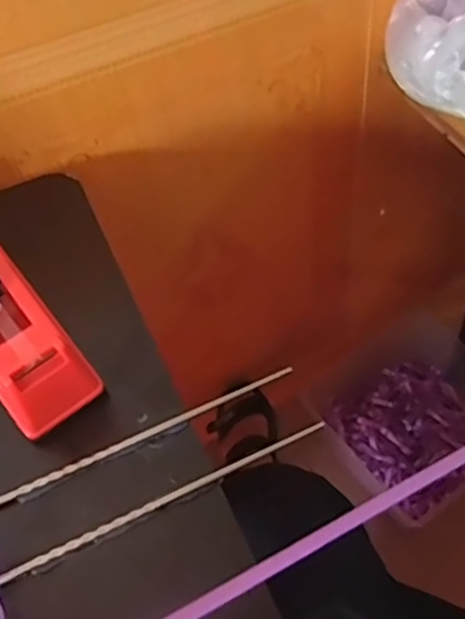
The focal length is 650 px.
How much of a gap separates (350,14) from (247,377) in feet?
1.853

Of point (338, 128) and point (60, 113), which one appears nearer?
point (60, 113)

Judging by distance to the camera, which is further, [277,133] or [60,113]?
[277,133]

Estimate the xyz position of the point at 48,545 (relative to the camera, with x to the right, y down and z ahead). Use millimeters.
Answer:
(-112, 145, 414)

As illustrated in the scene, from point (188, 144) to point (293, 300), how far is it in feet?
1.269

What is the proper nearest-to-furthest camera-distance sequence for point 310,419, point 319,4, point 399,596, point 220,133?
1. point 399,596
2. point 319,4
3. point 220,133
4. point 310,419

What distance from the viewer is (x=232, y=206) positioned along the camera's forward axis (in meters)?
0.823

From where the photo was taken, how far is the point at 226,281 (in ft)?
2.989

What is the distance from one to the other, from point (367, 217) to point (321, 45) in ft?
1.098

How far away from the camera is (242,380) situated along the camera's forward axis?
1.030 m

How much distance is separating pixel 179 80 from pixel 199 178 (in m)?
0.136

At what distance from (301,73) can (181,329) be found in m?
0.380

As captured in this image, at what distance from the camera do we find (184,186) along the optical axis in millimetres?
758

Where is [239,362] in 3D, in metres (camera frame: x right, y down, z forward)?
(0.014, 0.080, 1.016)

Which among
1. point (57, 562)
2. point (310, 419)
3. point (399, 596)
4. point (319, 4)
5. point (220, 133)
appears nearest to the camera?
point (57, 562)

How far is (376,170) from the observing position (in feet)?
2.923

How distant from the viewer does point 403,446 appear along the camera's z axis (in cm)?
114.0

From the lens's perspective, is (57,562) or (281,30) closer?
(57,562)

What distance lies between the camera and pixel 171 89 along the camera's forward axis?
653 mm

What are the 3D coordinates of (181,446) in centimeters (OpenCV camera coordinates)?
(-3.3, 9.1, 44.4)

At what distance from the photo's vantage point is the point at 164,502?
0.420 meters

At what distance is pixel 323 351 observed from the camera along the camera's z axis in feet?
3.837

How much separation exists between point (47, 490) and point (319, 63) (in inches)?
20.39
